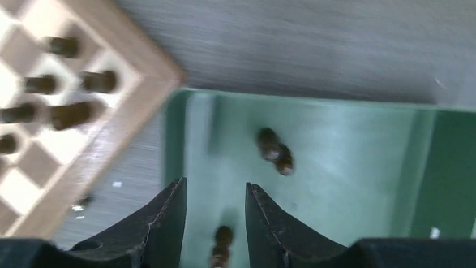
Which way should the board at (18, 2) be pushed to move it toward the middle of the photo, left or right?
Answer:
right
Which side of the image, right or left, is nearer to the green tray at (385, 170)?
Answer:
right
